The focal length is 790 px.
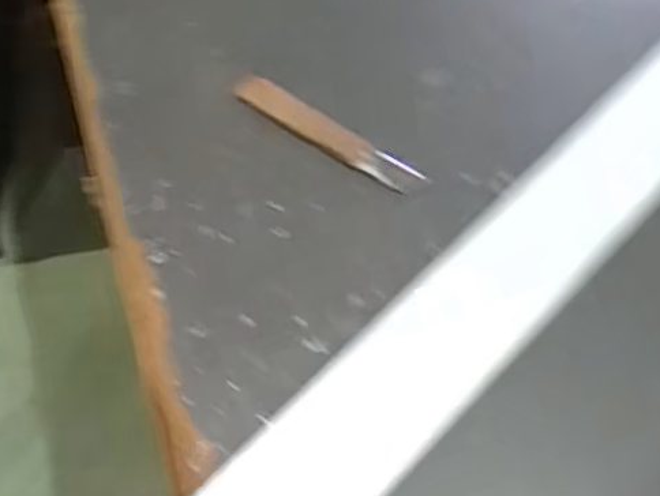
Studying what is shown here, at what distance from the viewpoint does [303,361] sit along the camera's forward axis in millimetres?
419

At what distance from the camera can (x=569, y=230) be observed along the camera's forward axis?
444mm

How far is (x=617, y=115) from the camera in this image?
1.604 ft

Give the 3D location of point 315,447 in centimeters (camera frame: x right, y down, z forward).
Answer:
(-0.7, 9.6, 38.0)

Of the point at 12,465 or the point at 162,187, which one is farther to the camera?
the point at 12,465

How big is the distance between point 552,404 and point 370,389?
0.095 m

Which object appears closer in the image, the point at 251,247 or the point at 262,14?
the point at 251,247

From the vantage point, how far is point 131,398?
122.4 cm

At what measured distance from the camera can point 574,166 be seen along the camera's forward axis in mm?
466

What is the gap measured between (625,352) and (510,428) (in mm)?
76

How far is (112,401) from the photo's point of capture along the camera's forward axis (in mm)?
1222

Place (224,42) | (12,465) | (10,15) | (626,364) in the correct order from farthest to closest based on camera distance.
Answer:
(10,15), (12,465), (224,42), (626,364)

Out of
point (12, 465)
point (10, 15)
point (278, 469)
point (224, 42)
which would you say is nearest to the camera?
point (278, 469)

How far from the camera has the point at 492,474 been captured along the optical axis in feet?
1.275

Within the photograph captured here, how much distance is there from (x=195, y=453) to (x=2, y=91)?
1.248 meters

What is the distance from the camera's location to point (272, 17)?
1.847 feet

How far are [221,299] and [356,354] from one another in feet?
0.280

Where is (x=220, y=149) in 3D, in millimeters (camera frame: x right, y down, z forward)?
(-69, -62, 491)

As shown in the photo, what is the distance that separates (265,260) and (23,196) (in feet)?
3.231

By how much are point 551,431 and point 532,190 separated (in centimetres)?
13.8

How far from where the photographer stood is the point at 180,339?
1.407 ft

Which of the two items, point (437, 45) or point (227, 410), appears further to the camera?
point (437, 45)

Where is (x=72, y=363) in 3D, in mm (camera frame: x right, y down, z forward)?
(-412, 184, 1257)
